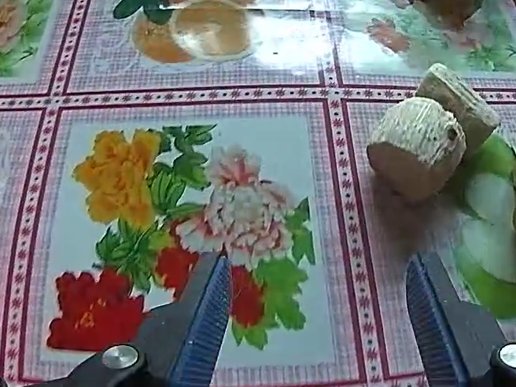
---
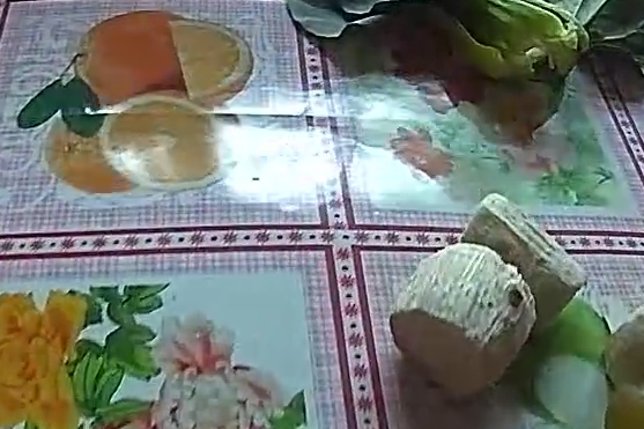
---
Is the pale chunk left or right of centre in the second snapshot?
Right.

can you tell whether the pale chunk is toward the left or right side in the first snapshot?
Right.

